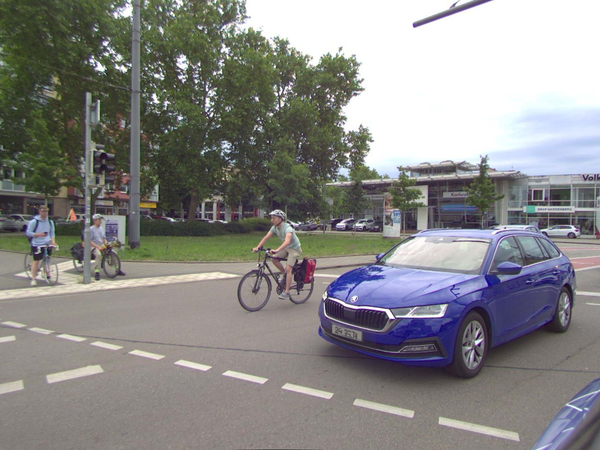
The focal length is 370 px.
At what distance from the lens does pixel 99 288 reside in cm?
843

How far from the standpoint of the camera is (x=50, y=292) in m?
7.79

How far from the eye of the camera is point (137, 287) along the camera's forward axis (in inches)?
346

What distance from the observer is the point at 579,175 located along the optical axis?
4569cm

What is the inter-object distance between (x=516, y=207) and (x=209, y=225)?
3945 centimetres

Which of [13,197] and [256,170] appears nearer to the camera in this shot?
[256,170]

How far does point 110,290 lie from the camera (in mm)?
8320

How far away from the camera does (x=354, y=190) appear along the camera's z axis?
123 feet

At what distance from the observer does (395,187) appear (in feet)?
81.4

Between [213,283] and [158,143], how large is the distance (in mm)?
21752

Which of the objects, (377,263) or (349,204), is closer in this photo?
(377,263)

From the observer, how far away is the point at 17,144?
2857 cm

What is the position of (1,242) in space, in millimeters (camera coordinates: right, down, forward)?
(-12845, 713, 15296)

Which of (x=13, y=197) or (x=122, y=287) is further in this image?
(x=13, y=197)

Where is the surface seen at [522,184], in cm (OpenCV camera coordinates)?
(2851, -504, 4943)

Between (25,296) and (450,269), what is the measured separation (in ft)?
26.4

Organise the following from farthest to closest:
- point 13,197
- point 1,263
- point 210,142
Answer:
1. point 13,197
2. point 210,142
3. point 1,263

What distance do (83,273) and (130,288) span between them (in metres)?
1.34

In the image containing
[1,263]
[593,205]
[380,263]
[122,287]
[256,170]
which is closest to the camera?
[380,263]

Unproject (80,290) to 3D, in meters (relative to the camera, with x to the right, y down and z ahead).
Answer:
(-4.97, 1.42, 8.17)

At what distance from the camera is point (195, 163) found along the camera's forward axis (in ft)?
83.9

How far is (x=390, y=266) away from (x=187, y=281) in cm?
648

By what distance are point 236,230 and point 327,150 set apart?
11068mm
